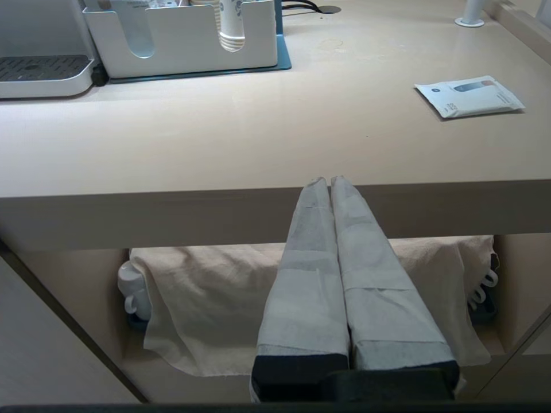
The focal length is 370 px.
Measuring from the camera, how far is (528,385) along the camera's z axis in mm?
860

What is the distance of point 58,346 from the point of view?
68.1 cm

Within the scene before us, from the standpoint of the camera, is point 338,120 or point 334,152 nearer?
point 334,152

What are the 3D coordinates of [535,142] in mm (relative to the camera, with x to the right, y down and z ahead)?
(321, -79, 443)

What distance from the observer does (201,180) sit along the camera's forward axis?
1.395 ft

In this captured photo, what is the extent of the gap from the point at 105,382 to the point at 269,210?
62.5 centimetres

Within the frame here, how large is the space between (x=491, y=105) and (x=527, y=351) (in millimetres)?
560

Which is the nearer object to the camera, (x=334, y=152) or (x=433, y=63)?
(x=334, y=152)

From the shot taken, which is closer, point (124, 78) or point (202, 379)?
point (124, 78)

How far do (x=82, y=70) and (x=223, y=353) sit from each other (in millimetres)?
582

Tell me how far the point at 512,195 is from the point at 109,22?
1.959 feet

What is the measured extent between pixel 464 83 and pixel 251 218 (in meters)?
0.388

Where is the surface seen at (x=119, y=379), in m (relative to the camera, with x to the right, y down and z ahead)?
(-0.323, 0.360, 0.784)

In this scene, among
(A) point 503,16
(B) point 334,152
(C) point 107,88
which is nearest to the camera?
(B) point 334,152

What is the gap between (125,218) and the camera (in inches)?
17.66

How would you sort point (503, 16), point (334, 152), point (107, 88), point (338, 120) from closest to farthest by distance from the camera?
point (334, 152), point (338, 120), point (107, 88), point (503, 16)

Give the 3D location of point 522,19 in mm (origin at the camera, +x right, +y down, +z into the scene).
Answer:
(471, -358, 686)

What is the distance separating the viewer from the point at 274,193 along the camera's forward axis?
0.414 meters

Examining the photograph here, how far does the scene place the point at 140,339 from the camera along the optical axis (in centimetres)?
81.1

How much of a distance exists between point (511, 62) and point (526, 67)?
0.026 meters

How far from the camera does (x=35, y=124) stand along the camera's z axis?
540mm

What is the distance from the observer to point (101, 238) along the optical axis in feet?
1.582

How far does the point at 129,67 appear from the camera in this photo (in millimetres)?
609
